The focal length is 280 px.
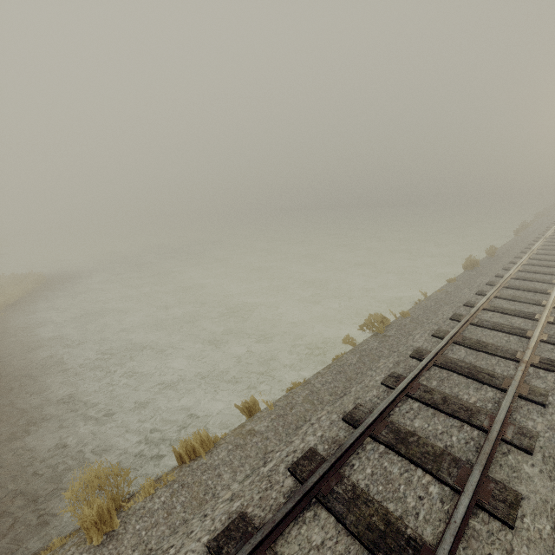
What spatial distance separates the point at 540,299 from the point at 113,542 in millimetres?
12961

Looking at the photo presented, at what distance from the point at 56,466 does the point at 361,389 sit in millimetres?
6405

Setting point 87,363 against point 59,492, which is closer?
point 59,492

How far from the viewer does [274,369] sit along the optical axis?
28.1 feet

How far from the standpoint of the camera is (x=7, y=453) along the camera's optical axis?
19.4ft

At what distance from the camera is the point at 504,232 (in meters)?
28.7

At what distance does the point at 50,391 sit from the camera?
7.89 metres

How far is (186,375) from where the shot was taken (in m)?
8.45

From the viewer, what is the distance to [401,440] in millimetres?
4637

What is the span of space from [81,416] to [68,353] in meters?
4.06

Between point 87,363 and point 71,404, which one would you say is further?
point 87,363

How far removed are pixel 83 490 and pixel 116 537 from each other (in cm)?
144

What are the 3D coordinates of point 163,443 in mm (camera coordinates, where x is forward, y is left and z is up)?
(6039, 2482, -3614)

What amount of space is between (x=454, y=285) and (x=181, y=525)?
1250 centimetres

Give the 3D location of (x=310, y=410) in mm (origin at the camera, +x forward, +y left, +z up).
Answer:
(5684, -666, -2726)

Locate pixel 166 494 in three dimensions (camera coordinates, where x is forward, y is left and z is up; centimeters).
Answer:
(424, 169, -332)

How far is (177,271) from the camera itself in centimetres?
2089

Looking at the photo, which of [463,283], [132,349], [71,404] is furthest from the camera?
[463,283]

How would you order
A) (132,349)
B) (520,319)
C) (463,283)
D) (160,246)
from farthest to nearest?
(160,246) > (463,283) > (132,349) > (520,319)

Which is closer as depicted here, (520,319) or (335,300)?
(520,319)

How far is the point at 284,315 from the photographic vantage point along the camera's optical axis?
41.3 ft

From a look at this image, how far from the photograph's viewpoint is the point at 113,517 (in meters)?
3.90
